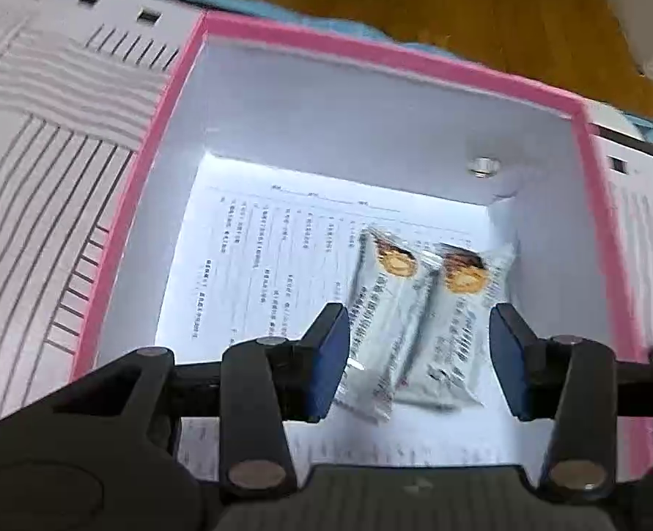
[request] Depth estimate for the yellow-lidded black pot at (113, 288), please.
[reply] I don't see the yellow-lidded black pot anywhere in the frame.
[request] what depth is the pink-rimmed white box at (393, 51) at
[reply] 24.7 cm
